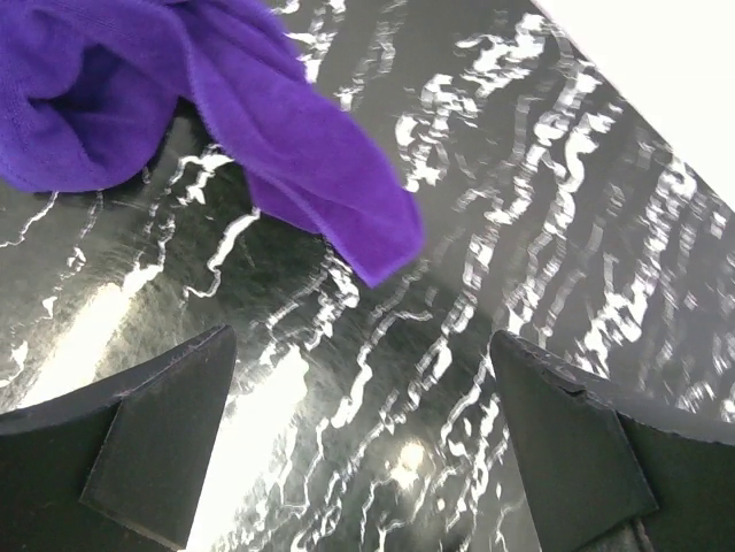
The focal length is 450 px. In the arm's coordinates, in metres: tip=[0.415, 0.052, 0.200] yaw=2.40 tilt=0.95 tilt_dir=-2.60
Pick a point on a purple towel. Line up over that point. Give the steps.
Purple towel: at (95, 71)
Where the gripper would land: (268, 312)
Offset right in the image ≈ -0.107 m
Offset up in the image ≈ 0.141 m
Image right, in the arm's axes = (cos(yaw), sin(yaw)) = (cos(2.40), sin(2.40)) = (-0.737, 0.675)
Image up, in the arm's axes = (-sin(yaw), cos(yaw)) = (-0.675, -0.737)
Move = offset right * image right + offset up * image up = -0.107 * (-0.737, 0.675) + 0.141 * (-0.675, -0.737) = (-0.016, -0.176) m
Target = tip + move = (0.415, 0.052) + (-0.016, -0.176) = (0.399, -0.124) m
Length of the move = sqrt((-0.016)^2 + (-0.176)^2) = 0.177 m
Lined up before the move (within 0.02 m)? 0.177 >= 0.02, so no
